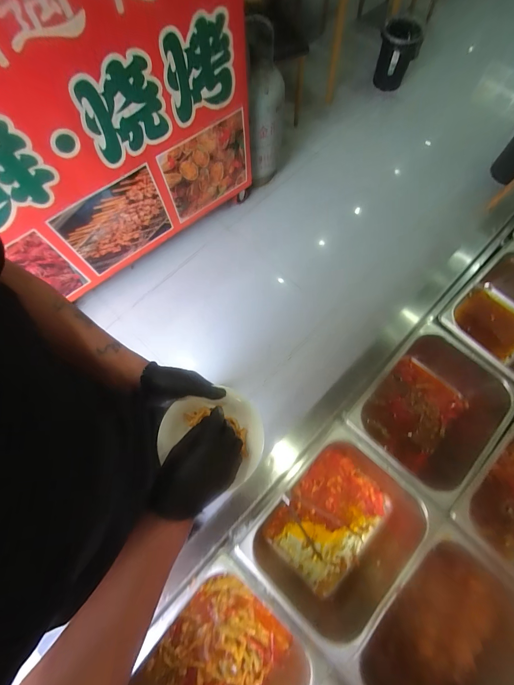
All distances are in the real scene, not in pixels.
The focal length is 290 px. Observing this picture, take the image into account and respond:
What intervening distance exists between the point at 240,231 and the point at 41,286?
167.1 cm

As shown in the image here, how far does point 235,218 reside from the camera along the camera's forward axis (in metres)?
1.882

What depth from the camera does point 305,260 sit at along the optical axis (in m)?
2.323

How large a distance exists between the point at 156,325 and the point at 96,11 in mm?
1250

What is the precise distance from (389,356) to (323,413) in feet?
0.663

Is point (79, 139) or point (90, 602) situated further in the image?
point (79, 139)

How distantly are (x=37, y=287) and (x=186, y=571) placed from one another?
0.558 m

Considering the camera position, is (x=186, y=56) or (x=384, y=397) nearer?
(x=384, y=397)

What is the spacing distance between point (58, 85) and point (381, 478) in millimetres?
1374

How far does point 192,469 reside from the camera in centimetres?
37.4

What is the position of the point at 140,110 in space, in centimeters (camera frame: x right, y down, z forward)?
(-40.4, -80.5, 103.5)

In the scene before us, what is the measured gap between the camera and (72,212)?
116.5cm

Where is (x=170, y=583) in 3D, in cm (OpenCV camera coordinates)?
(-16.1, 45.0, 54.8)

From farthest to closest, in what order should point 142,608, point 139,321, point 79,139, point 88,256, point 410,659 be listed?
point 139,321 → point 88,256 → point 79,139 → point 410,659 → point 142,608

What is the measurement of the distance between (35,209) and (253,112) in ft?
3.381

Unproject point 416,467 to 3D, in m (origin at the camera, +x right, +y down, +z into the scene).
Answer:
(0.396, 0.311, 0.725)

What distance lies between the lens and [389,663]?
24.13 inches

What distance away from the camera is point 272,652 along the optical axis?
2.058ft

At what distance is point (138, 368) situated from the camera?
0.473 meters

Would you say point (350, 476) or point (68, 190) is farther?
point (68, 190)

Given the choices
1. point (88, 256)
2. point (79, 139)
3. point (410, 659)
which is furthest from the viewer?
point (88, 256)

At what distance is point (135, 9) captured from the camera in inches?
31.90

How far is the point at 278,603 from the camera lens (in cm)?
54.0
